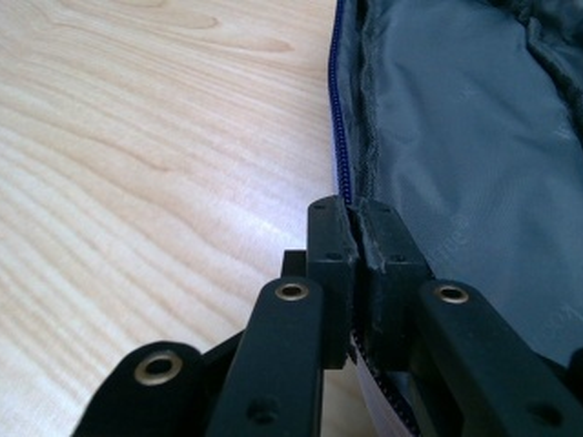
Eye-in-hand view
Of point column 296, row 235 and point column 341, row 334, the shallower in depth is point column 341, row 334.
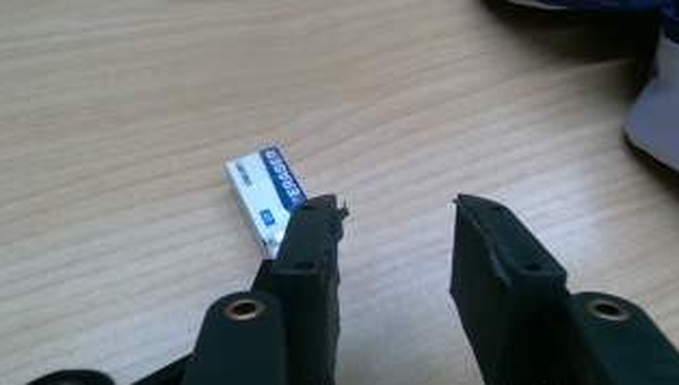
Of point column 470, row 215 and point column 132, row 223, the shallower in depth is point column 470, row 215.
